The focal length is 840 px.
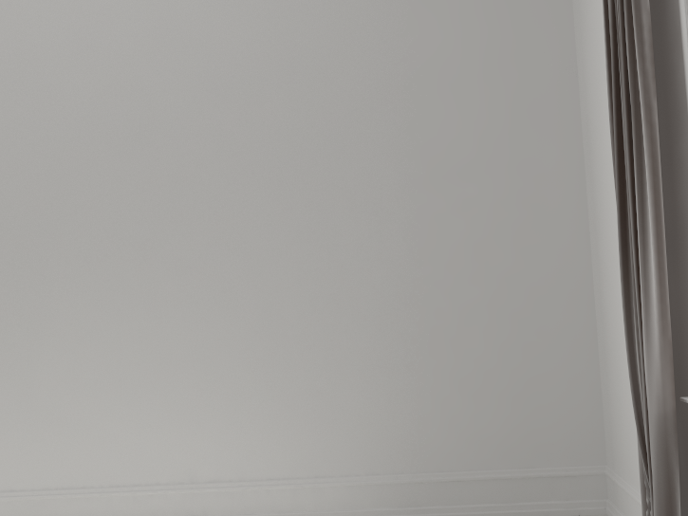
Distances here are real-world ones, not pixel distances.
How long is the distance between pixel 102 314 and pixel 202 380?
1.89 ft

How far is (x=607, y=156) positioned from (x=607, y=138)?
0.07 meters

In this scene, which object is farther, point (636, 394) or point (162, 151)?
point (162, 151)

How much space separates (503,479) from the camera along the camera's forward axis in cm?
378

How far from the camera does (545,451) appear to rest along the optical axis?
3777 millimetres

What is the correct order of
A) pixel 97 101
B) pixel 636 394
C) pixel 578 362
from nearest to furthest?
pixel 636 394
pixel 578 362
pixel 97 101

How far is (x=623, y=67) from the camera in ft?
8.35

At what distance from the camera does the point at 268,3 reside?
399 cm

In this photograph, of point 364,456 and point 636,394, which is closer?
point 636,394

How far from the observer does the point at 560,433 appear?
3776 millimetres

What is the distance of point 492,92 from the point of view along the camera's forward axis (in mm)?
3884

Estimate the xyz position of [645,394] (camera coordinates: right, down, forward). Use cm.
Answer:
(88, 40, 246)

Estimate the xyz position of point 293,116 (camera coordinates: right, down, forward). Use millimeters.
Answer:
(-236, -665, 3954)

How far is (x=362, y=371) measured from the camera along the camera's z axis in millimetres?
3862

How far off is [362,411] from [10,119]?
2190mm

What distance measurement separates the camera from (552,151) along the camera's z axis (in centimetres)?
385

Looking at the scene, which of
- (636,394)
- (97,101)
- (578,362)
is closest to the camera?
(636,394)

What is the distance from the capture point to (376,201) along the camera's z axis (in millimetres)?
3900

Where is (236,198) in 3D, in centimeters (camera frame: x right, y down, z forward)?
(-50, -28, 395)

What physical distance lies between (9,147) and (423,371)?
2.25 meters

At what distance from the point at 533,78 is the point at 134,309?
2147mm

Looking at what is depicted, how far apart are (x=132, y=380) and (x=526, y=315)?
1.85 metres

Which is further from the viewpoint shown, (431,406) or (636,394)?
(431,406)
